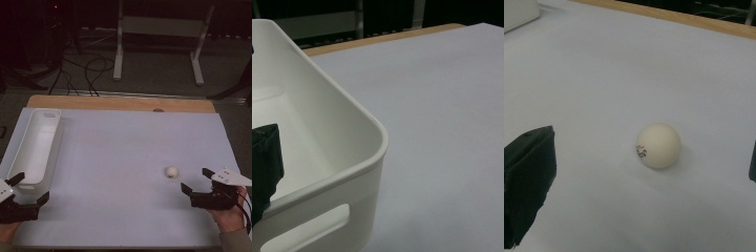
Measured from the camera, the bin located at (324, 121) is 19.6 centimeters away.
The surface at (415, 90) is farther from the camera than the surface at (286, 130) by 8.8 centimeters.
The distance between the lens and the surface at (356, 10) is 136.5 centimeters.
Between the surface at (369, 26) and the surface at (407, 106), the one more in the foreground is the surface at (407, 106).
Of the surface at (382, 75) and the surface at (341, 143), the camera is farther from the surface at (382, 75).
